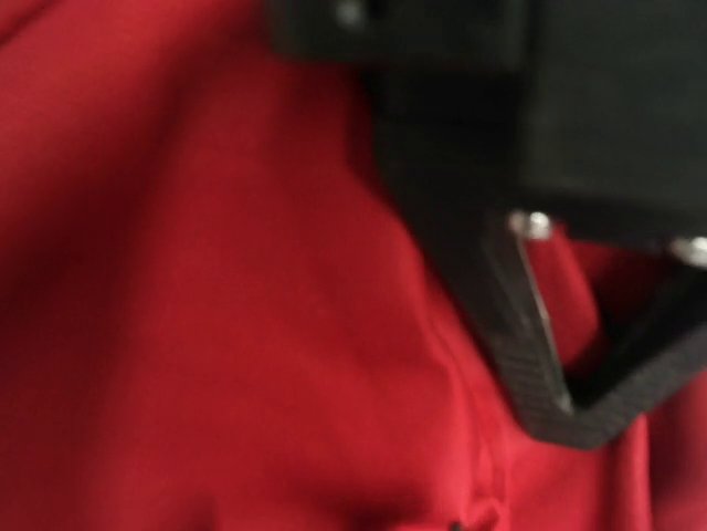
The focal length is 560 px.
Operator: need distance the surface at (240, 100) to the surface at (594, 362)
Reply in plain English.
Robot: I get 0.084 meters.
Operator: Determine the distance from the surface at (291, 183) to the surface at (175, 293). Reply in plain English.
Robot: Estimated: 0.030 meters.
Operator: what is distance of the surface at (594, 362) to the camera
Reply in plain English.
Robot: 0.107 meters from the camera.
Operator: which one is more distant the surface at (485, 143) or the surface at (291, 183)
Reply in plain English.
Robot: Farther: the surface at (291, 183)
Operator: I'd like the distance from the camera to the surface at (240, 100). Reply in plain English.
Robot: I'd estimate 0.092 meters.
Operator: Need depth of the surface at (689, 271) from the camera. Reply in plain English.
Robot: Around 0.088 meters.
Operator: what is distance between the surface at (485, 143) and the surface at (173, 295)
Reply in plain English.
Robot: Close to 0.065 meters.
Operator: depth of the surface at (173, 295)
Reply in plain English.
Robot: Somewhere near 0.101 meters.
